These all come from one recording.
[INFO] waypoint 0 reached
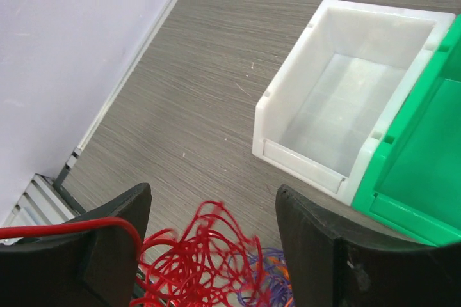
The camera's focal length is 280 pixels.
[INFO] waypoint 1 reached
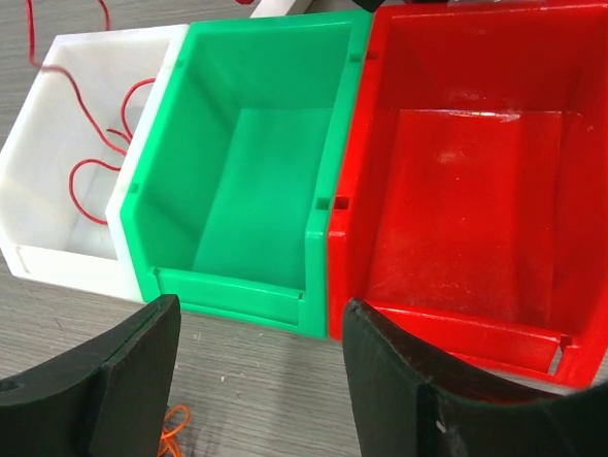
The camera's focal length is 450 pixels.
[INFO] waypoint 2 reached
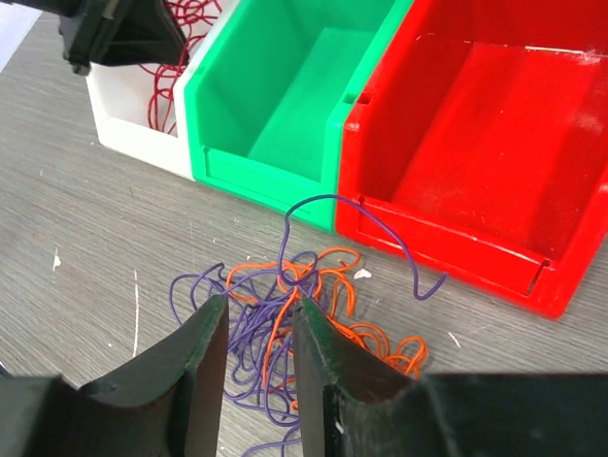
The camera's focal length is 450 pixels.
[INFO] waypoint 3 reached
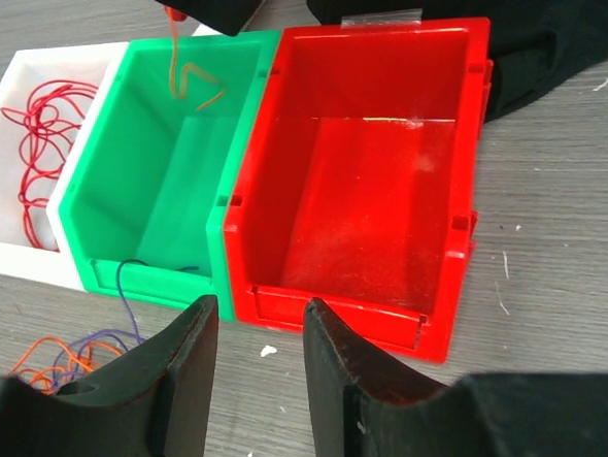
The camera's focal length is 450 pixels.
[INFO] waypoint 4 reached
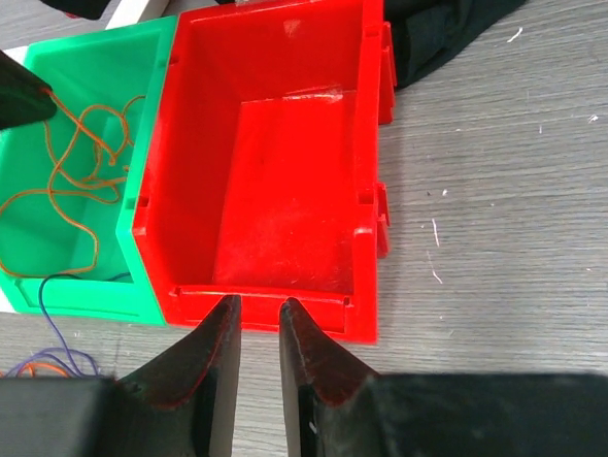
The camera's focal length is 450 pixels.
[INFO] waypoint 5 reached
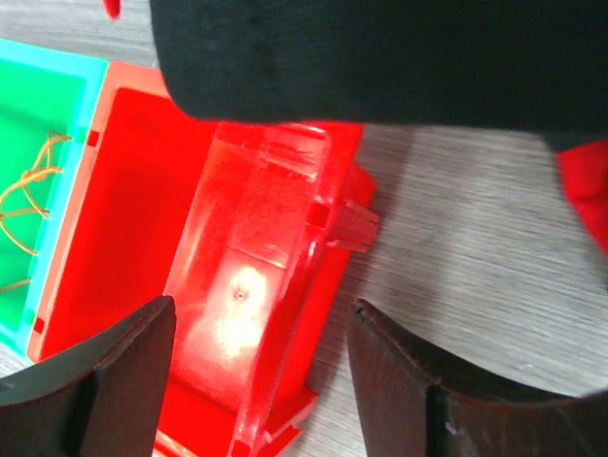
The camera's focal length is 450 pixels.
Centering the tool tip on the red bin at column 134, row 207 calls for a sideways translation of 6.3 centimetres to the left.
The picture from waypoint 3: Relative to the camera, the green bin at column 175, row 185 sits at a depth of 36.2 centimetres.
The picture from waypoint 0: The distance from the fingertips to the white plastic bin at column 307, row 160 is 16.3 centimetres.
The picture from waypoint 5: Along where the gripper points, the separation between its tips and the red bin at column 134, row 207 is 8.0 centimetres.
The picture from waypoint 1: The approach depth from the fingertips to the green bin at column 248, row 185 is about 16.3 centimetres.
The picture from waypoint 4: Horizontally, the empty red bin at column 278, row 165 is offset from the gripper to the right.
